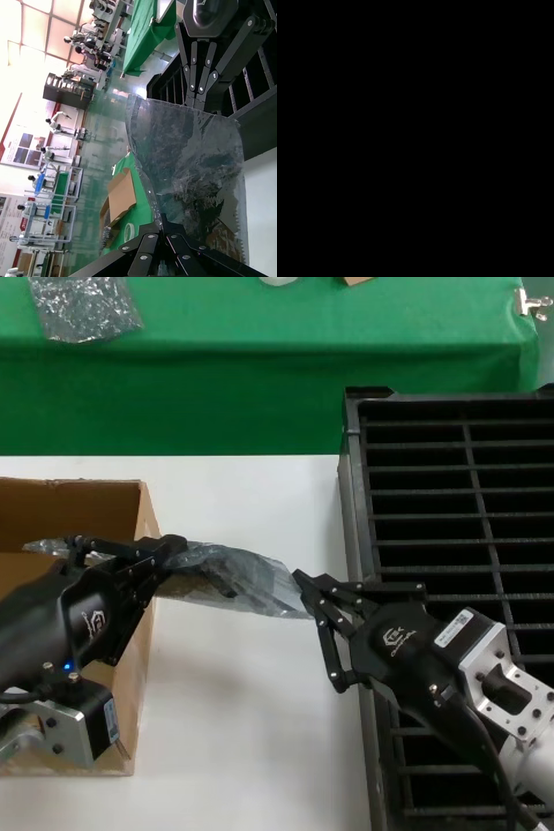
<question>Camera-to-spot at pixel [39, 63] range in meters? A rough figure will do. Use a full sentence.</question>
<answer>The spot at pixel [39, 63] has a depth from the camera of 8.1 meters.</answer>
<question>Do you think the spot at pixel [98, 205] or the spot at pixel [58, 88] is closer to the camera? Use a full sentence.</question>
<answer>Of the spot at pixel [98, 205] and the spot at pixel [58, 88], nearest the camera position is the spot at pixel [98, 205].</answer>
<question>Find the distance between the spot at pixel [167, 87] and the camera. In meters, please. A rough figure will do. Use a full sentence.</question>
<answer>The spot at pixel [167, 87] appears at a camera distance of 0.7 meters.</answer>
